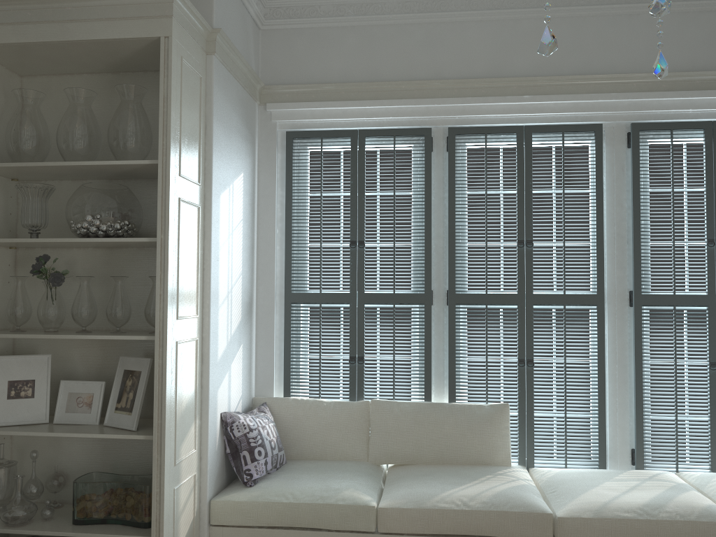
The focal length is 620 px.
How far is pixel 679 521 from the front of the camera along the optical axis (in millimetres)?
2644

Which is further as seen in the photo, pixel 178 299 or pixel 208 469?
pixel 208 469

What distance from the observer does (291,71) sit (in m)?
3.73

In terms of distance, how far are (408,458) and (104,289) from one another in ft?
5.93

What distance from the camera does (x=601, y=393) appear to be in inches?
135

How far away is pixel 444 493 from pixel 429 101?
214 cm

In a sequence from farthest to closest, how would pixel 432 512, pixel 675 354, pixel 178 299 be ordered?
pixel 675 354 > pixel 432 512 > pixel 178 299

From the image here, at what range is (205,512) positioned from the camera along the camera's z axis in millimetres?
2864

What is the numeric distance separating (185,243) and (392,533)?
62.9 inches

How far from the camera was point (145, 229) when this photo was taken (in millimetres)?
2935

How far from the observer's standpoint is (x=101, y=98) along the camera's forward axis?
2.99m

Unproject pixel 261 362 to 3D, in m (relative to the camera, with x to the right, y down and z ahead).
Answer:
(-0.57, 0.56, 3.68)

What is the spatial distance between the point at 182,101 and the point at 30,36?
2.27 feet

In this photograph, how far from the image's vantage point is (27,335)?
8.61ft

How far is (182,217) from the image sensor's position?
266 cm

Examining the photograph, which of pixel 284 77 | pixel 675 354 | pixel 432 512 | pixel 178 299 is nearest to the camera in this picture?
pixel 178 299

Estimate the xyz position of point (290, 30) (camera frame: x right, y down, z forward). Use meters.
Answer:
(-0.41, -1.44, 3.74)

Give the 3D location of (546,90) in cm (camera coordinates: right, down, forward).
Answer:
(108, -102, 355)

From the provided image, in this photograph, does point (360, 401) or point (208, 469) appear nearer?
point (208, 469)

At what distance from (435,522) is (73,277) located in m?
2.04

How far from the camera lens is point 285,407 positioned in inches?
140

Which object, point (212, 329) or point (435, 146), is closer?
point (212, 329)

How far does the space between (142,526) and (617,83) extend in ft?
10.9
